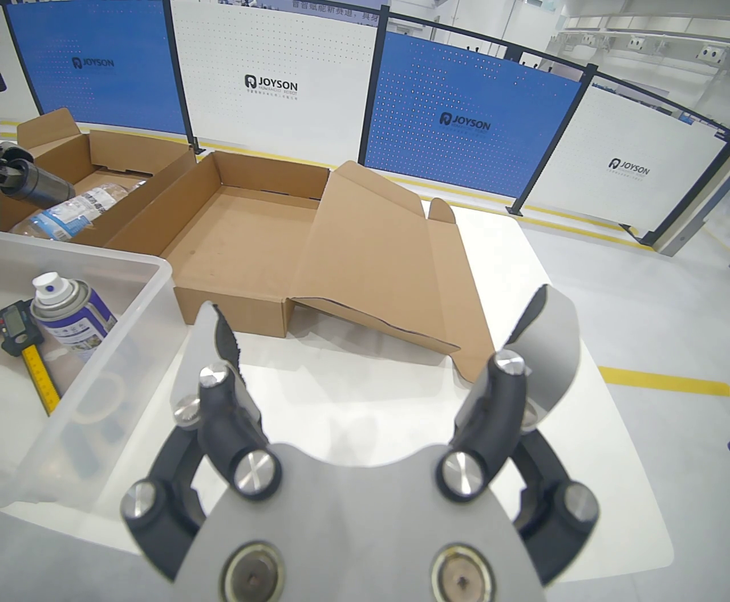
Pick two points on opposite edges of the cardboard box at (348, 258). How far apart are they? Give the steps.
True size: about 48.4 cm
Edge pixels: (138, 215), (474, 284)
Size in the image = sqrt((474 - 138)^2 + (284 - 215)^2) = 343 px
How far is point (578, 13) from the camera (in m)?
2.287
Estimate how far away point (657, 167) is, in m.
2.104
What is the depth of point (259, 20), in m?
1.745
